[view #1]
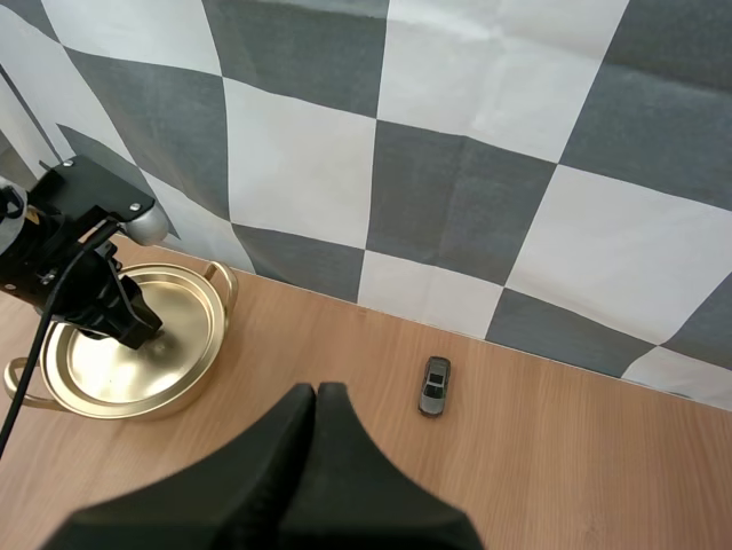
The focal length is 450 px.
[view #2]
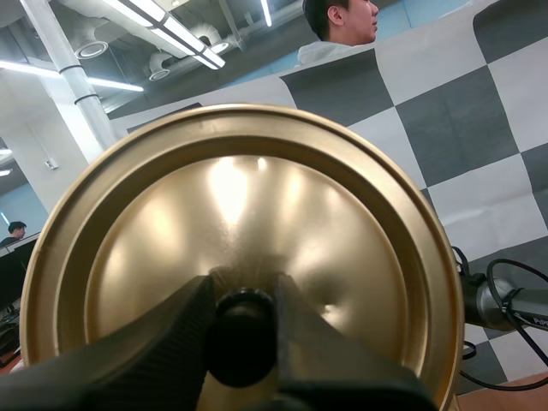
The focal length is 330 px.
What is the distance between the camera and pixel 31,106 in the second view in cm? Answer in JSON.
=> {"estimate_cm": 422.6}
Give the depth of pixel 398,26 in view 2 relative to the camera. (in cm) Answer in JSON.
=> {"estimate_cm": 502.8}
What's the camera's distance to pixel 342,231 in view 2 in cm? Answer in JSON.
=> {"estimate_cm": 14.4}
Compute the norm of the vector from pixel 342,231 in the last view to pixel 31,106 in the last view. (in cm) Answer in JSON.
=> {"estimate_cm": 535.1}
